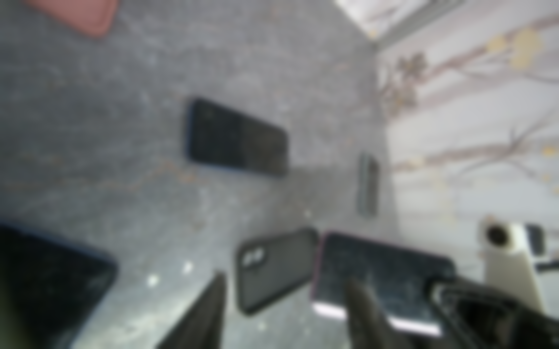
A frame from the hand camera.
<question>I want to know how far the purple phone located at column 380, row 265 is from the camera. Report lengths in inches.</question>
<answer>7.5 in or so.</answer>
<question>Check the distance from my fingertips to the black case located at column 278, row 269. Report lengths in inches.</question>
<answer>About 7.6 in straight-line.</answer>
